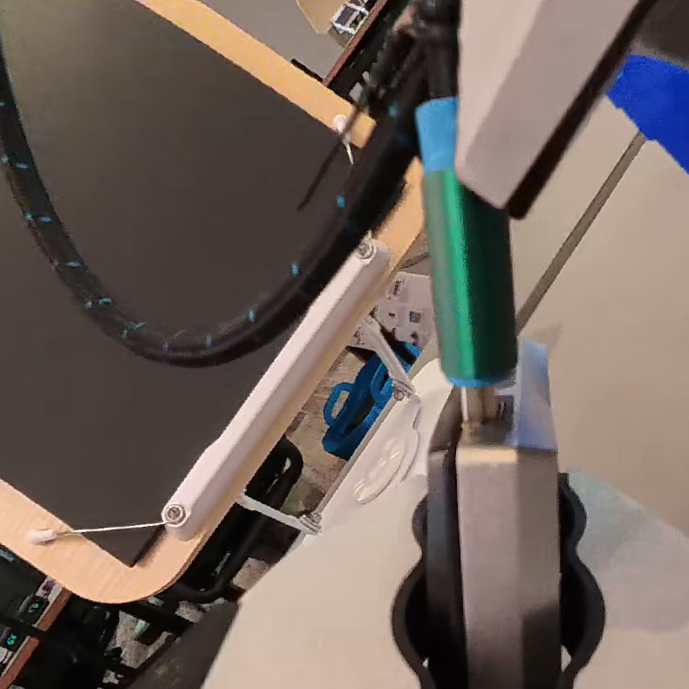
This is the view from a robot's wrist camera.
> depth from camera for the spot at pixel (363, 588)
About 3.6 in from the camera.
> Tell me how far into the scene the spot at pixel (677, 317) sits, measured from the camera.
14.4 in, roughly.
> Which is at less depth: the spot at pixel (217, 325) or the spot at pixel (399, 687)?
The spot at pixel (399, 687), by the look of it.
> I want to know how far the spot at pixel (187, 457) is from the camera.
17.4 in or so.
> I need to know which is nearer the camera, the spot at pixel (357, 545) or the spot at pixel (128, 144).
The closer one is the spot at pixel (357, 545).
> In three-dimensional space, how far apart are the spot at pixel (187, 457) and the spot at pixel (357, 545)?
Just about 14.0 in.
